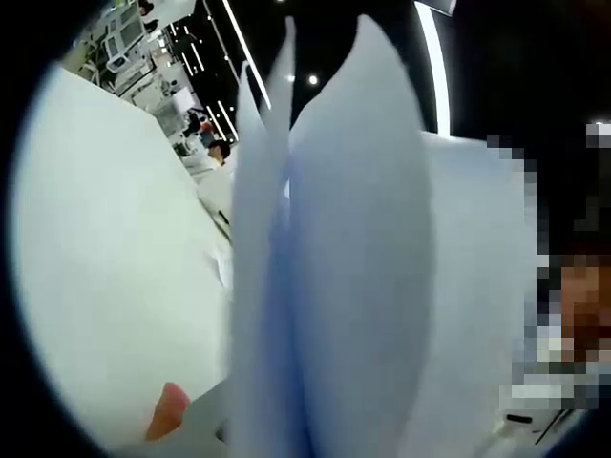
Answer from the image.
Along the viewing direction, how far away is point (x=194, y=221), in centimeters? approx. 37.8cm
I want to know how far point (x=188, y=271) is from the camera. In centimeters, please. approx. 19.3cm
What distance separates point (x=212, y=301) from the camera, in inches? approx. 7.8in
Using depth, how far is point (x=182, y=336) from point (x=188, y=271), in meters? approx. 0.109m
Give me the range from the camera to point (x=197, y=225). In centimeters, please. approx. 38.3cm
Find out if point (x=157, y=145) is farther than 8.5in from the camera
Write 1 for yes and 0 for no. 1
